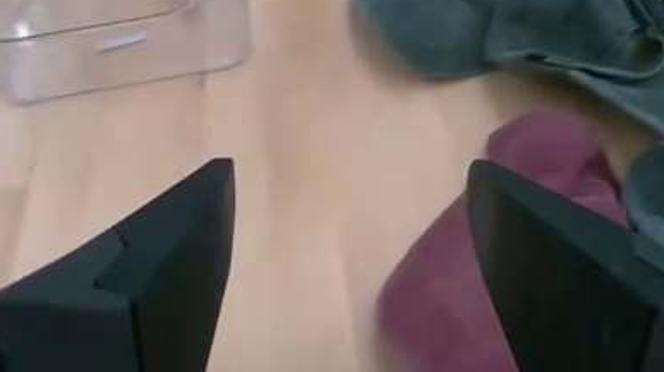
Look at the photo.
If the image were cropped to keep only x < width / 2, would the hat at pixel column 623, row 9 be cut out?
Yes.
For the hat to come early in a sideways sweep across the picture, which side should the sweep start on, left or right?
Right.
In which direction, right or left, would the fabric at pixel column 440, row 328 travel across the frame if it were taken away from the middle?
Right.
